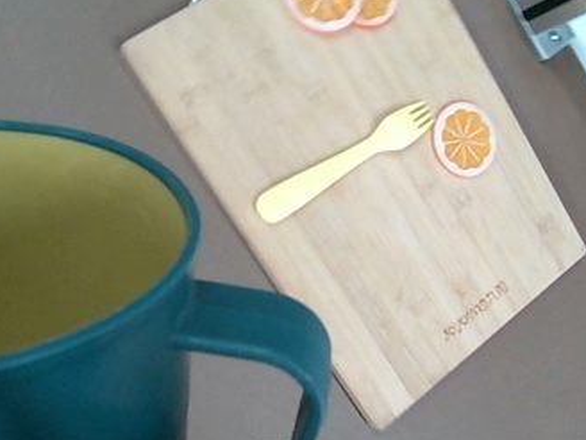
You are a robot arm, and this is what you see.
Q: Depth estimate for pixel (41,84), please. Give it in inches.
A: About 18.3 inches.
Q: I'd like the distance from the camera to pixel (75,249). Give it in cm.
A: The camera is 15.1 centimetres from pixel (75,249).
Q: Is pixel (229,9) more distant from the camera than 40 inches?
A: No.
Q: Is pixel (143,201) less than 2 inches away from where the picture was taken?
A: No.
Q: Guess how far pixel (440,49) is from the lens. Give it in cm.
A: The camera is 53.7 centimetres from pixel (440,49).
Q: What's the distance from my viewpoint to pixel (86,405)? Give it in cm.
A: Roughly 10.2 centimetres from the viewpoint.
